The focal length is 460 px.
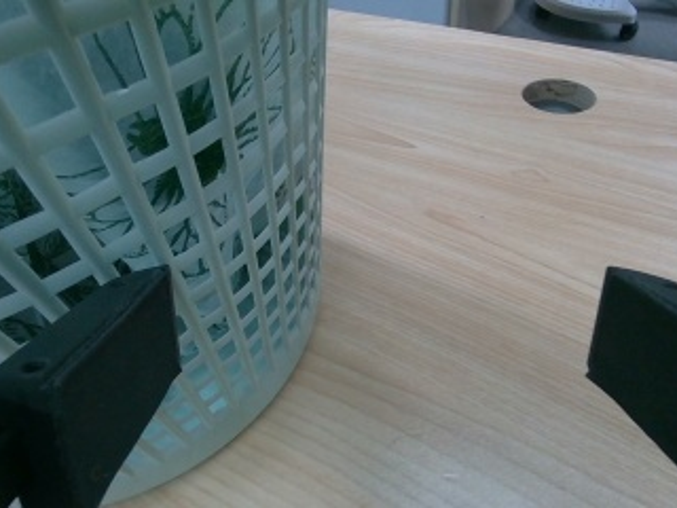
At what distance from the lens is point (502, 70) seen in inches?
13.94

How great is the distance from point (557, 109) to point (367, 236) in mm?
176

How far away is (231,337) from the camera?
0.141 metres

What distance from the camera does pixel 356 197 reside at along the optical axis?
0.268m

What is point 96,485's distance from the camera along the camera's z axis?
6.5 centimetres

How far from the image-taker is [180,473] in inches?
6.61

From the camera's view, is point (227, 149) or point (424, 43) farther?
point (424, 43)

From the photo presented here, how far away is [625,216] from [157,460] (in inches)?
9.62

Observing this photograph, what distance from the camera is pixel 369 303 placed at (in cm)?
21.6

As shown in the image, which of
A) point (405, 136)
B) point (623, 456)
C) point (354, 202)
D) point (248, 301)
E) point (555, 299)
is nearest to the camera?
point (248, 301)

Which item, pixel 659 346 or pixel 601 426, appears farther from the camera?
pixel 601 426

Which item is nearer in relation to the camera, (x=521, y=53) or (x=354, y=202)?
(x=354, y=202)

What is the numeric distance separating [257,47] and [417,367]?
0.478 feet

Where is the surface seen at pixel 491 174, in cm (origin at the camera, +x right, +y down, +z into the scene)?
(9.1, -4.7, 27.1)

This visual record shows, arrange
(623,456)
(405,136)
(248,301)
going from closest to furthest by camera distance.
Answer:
(248,301) → (623,456) → (405,136)

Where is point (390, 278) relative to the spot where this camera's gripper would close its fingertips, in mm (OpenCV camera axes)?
(16, 5, 113)

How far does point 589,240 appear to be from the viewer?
23.0cm

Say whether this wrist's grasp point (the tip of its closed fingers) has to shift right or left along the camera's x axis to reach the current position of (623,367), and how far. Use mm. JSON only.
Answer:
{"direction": "right", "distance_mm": 44}

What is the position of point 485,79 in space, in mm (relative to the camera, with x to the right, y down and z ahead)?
(112, -133, 348)

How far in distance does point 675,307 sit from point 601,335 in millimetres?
18

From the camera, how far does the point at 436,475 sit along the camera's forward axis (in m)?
0.163

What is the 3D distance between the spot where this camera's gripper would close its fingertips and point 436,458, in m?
0.092

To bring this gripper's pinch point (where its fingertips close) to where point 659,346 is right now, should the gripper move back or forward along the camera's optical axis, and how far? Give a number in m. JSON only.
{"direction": "back", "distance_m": 0.035}

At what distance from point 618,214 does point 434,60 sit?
0.206 metres

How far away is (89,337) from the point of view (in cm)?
6.6

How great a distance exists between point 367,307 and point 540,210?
11.2cm

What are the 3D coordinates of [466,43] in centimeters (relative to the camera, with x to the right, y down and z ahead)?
(11.0, -18.1, 39.2)
